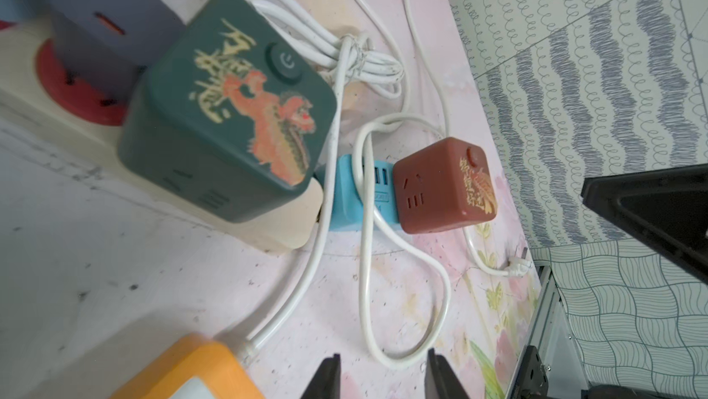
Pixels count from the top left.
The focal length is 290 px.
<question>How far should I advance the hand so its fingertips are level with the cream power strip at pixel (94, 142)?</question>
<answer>0.053 m</answer>
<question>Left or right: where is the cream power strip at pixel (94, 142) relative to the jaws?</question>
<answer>left</answer>
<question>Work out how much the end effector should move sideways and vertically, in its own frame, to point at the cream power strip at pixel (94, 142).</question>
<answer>left: 0.118 m, up: 0.059 m</answer>
